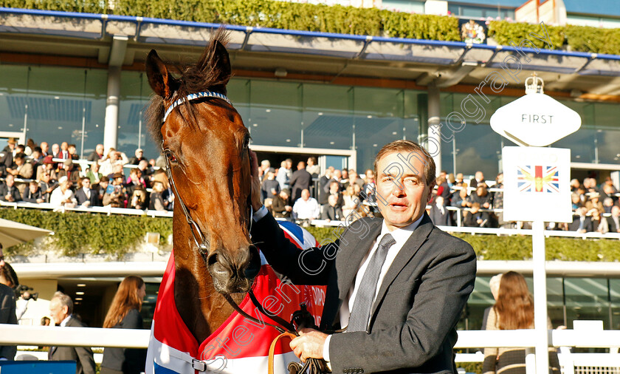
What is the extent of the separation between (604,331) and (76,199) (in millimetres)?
9206

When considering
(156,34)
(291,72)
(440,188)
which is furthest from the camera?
(291,72)

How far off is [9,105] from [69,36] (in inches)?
99.4

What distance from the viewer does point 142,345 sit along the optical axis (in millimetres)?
2533

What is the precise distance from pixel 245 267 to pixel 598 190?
13.7m

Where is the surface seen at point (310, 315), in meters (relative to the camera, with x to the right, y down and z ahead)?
(0.00, 0.44, 1.98)

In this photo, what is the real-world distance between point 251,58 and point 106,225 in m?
7.40

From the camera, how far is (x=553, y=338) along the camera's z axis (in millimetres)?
2703

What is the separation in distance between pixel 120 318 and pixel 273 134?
1220 centimetres

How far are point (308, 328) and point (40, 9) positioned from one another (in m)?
14.1

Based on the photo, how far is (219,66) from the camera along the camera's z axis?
2406 mm

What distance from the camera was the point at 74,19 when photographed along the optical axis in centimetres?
1358

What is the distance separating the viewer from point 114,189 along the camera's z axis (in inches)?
411

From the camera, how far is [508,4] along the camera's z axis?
18.4 m

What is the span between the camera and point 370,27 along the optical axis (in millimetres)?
15305

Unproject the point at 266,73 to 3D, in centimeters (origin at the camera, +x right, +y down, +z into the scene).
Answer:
(-123, -323, 1658)

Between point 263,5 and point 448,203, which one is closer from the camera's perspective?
point 448,203

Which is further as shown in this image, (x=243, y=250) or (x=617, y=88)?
(x=617, y=88)

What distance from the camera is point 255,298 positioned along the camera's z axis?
7.38 feet

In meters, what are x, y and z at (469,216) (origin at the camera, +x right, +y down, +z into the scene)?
(3.28, 0.61, 11.96)

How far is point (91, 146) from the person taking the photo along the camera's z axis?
14828 millimetres

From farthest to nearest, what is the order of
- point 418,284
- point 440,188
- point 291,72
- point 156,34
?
point 291,72
point 156,34
point 440,188
point 418,284

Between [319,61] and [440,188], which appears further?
[319,61]
